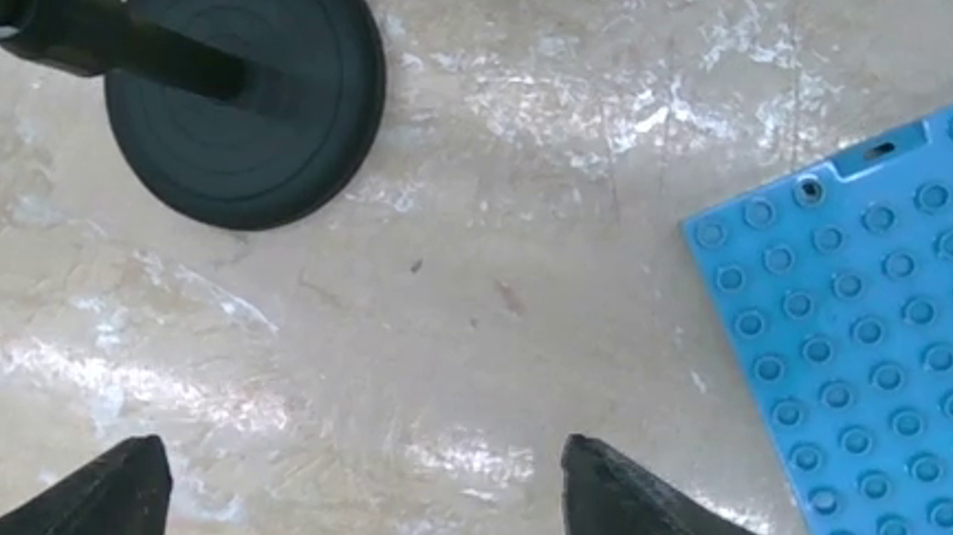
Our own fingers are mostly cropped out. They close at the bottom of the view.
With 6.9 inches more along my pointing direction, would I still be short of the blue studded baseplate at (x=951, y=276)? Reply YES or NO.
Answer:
NO.
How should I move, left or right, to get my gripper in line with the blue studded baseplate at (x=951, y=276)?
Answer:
Right.
